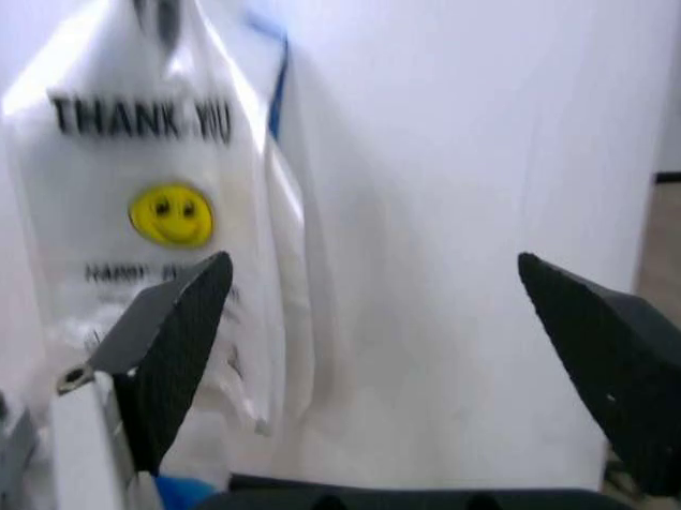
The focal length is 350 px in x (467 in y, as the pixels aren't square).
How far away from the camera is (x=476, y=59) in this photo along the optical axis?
351mm

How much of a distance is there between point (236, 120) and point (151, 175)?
6.16 inches

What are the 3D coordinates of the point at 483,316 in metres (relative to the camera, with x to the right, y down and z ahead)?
(0.170, 0.055, 0.414)

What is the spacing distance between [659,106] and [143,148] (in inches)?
21.21

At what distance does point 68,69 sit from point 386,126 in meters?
0.339

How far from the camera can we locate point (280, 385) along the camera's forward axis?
0.341 m

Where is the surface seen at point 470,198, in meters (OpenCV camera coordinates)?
(0.143, -0.047, 0.384)

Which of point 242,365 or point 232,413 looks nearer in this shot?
point 242,365

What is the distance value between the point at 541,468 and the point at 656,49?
378mm

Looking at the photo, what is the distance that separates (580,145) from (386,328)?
256mm

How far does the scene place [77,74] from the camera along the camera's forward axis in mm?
361

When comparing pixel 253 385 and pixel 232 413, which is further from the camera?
pixel 232 413

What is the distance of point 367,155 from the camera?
39.1cm

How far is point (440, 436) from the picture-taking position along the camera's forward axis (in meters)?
0.466

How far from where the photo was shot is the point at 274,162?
32.2 cm

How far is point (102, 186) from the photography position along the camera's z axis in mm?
390

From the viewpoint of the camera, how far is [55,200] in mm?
378

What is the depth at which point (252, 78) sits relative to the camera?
0.305 meters

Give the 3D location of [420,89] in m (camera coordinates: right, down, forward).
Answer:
(0.085, -0.130, 0.366)

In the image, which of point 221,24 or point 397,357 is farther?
point 397,357

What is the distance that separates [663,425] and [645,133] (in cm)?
37.6
